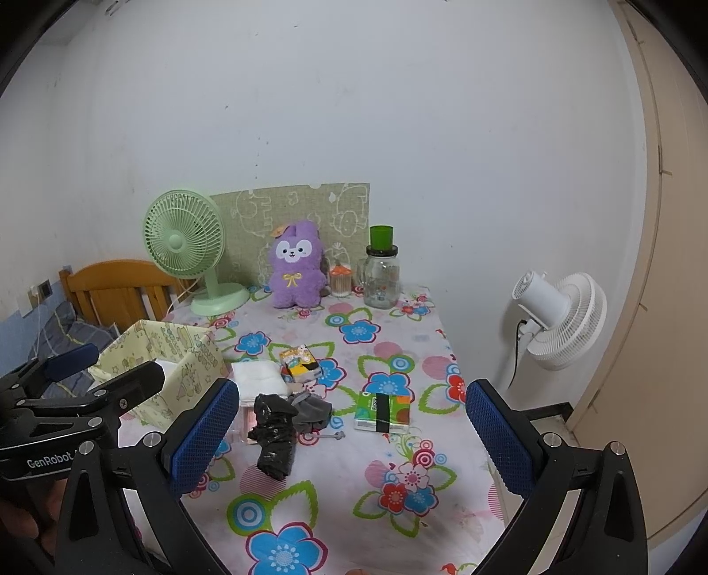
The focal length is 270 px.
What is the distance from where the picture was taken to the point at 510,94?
475 mm

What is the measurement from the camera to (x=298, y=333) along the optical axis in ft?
1.766

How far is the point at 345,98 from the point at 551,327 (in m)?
0.766

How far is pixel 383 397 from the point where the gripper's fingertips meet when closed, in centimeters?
24.0

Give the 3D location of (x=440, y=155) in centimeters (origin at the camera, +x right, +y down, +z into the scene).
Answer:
(22.1, -36.8, 58.3)

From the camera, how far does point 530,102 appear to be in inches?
18.68

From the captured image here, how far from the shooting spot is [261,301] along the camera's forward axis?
0.670 metres

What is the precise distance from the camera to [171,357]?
1.359ft

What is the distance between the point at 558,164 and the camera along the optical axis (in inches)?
21.53

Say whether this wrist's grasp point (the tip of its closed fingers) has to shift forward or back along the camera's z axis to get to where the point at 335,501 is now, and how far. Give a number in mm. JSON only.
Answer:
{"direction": "forward", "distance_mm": 108}

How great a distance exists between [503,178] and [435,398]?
0.593 meters

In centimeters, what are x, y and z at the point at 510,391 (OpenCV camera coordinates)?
(65.1, 36.1, 94.1)

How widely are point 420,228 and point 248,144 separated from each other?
0.504m

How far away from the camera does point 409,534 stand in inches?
7.71

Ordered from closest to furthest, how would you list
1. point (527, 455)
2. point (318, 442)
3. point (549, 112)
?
point (527, 455) < point (318, 442) < point (549, 112)

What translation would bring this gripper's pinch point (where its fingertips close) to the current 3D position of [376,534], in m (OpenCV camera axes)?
(0.023, 0.196, 0.070)

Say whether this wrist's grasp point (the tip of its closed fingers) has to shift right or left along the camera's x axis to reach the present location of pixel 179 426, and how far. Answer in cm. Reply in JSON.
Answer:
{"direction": "left", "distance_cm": 6.0}

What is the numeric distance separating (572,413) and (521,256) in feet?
2.914

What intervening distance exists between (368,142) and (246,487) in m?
0.708

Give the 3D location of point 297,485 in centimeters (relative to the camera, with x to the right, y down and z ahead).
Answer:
(-6.2, 20.6, 25.3)

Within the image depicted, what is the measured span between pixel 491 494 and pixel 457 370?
0.748 ft

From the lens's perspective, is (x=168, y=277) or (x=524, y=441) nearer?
(x=524, y=441)

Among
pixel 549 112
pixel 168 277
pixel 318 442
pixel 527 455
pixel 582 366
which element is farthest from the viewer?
pixel 582 366

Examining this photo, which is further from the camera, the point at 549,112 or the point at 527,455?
the point at 549,112

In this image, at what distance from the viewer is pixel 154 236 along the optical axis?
0.473 metres

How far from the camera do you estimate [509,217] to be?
2.092ft
